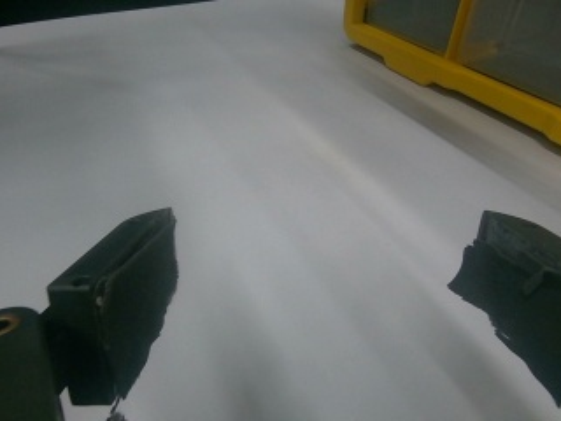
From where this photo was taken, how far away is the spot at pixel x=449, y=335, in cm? 15.8
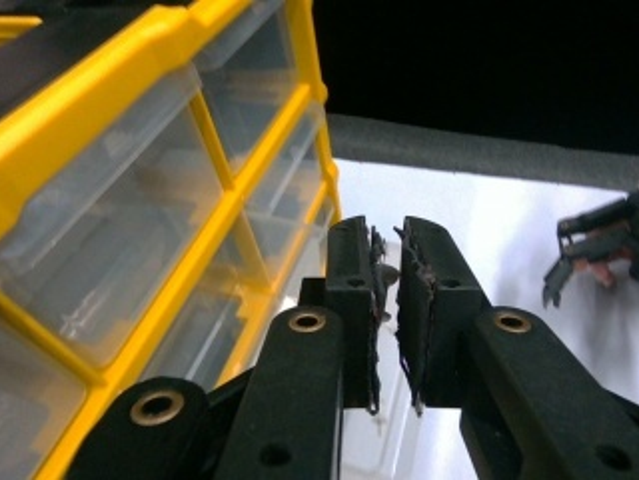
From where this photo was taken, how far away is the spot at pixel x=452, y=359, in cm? 8.0
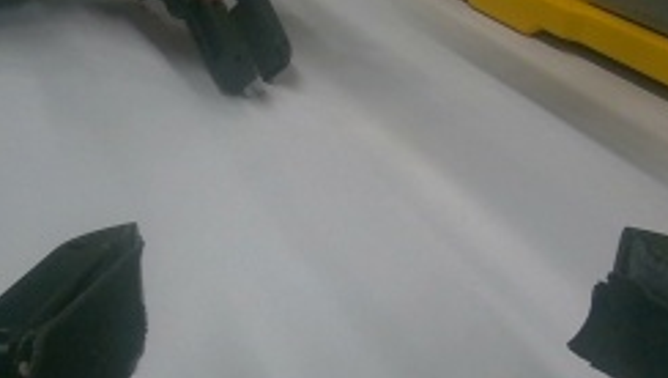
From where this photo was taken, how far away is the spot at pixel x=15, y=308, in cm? 6.8
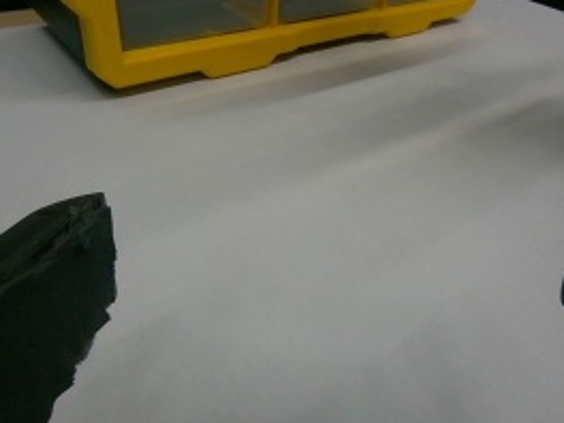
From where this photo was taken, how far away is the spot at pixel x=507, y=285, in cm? 20.3
